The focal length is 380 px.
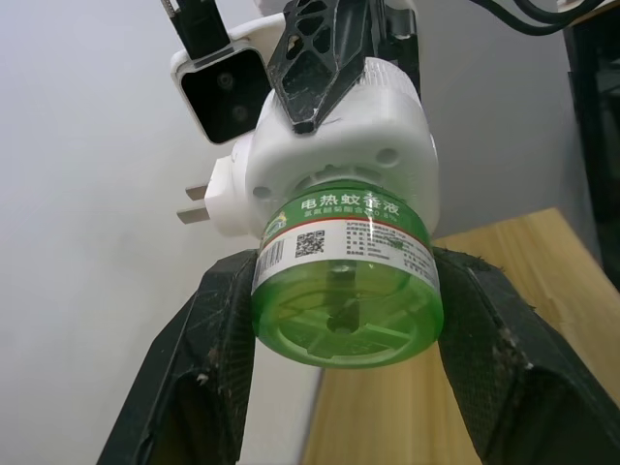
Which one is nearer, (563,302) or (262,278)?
(262,278)

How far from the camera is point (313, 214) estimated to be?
0.261 feet

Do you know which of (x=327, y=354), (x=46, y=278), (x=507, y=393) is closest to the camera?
(x=507, y=393)

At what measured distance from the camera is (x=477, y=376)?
68 millimetres

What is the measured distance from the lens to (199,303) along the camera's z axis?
0.234 feet

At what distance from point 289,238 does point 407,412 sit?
329 mm

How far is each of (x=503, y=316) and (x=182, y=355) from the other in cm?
5.3

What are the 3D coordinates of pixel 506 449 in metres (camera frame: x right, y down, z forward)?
(0.034, 0.037, 0.064)

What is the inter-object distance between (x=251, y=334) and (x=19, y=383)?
166 mm

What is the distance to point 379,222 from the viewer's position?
78mm

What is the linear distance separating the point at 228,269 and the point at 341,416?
13.76 inches

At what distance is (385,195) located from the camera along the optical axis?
3.31 inches

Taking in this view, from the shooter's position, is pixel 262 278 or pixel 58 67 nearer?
pixel 262 278

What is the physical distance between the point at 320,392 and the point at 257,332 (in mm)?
370

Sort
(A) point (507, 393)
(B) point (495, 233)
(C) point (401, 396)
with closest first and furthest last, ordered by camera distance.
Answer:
(A) point (507, 393) → (C) point (401, 396) → (B) point (495, 233)

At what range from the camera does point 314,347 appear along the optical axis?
85mm

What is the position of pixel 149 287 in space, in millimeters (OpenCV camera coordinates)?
(-108, 37, 262)

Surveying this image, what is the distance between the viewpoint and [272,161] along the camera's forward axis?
9.5 cm

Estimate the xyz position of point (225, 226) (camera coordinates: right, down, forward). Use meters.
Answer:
(-0.025, -0.002, 0.117)

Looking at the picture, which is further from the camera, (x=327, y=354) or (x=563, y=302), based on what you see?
(x=563, y=302)

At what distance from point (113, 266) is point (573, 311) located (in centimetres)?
39.6

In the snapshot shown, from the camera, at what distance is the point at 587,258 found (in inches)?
16.03

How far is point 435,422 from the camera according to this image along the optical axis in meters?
0.33
